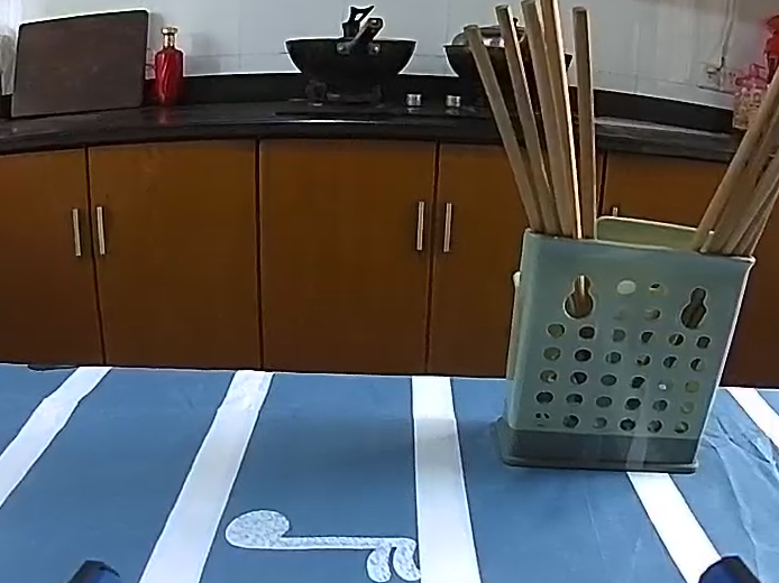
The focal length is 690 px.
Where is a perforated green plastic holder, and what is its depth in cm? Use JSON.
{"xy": [625, 322], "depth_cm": 37.5}
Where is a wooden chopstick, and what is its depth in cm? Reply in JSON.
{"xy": [531, 205], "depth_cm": 34.9}
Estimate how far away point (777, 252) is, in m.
1.600
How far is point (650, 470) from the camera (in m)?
0.423
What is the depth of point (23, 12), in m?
1.657
